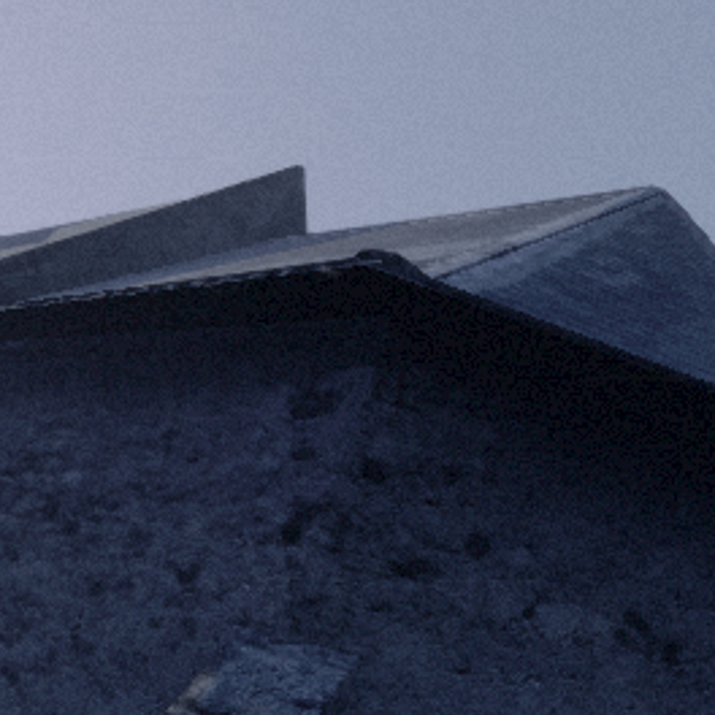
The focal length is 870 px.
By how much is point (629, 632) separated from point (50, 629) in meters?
3.64

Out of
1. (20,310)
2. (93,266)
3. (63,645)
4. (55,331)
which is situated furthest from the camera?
(93,266)

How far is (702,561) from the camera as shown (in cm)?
513

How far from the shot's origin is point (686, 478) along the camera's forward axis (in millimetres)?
5372

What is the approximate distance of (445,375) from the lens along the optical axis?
5440mm

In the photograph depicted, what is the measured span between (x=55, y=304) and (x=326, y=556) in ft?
10.2

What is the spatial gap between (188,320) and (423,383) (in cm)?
197

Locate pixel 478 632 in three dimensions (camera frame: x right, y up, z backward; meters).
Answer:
(0.68, -1.56, -4.71)

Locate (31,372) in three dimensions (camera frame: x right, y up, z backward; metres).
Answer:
(-2.79, -0.16, -7.38)

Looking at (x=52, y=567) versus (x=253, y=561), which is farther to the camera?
(x=52, y=567)

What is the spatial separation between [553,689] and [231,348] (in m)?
3.17

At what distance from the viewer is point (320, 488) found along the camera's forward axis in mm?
5010

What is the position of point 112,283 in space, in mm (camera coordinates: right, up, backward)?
(-2902, 812, -10429)

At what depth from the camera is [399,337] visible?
551cm

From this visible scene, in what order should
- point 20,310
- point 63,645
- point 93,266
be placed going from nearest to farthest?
point 63,645 < point 20,310 < point 93,266

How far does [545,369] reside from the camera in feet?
18.0

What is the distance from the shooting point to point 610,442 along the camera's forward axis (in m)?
5.40

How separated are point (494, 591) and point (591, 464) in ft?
3.43

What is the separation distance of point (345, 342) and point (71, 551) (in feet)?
7.73

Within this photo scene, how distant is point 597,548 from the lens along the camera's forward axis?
5.06 m

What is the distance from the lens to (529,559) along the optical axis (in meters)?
4.96

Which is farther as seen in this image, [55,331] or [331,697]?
[55,331]

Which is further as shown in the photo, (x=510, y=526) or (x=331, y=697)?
(x=510, y=526)
